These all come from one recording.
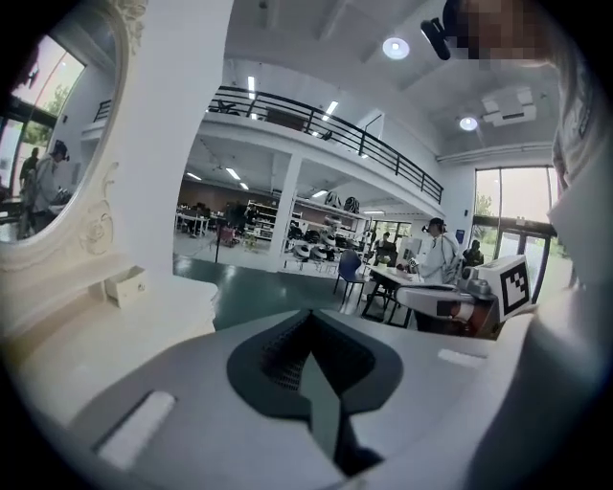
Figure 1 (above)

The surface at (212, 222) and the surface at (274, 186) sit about 2.47 metres from each other.
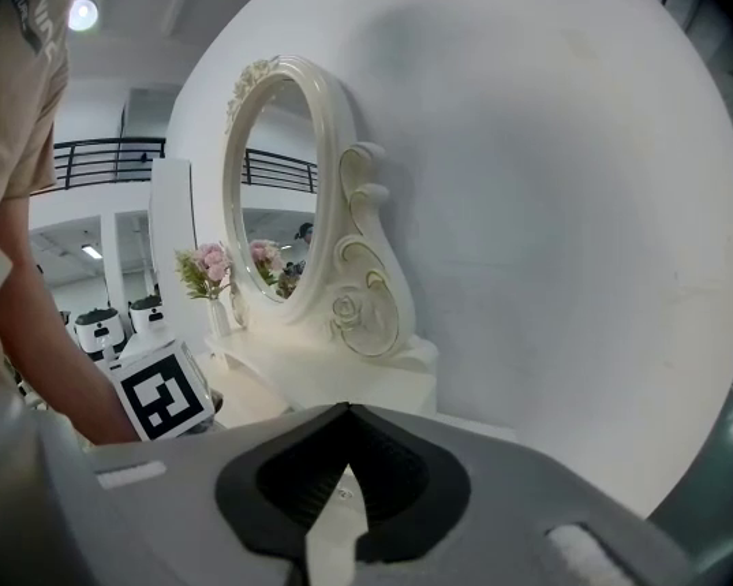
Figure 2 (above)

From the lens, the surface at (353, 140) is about 0.28 metres away.
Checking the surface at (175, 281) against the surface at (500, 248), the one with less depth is the surface at (500, 248).
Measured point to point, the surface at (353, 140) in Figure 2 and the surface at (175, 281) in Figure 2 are 1.36 metres apart.
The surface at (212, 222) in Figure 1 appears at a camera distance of 4.42 metres.
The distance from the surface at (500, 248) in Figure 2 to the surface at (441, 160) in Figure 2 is 0.14 metres.
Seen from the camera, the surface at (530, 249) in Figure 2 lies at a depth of 0.21 metres.
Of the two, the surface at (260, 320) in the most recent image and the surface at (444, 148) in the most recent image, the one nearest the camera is the surface at (444, 148) in the most recent image.
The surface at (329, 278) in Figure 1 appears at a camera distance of 3.17 metres.
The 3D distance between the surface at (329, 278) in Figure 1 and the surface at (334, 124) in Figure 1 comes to 3.45 metres.
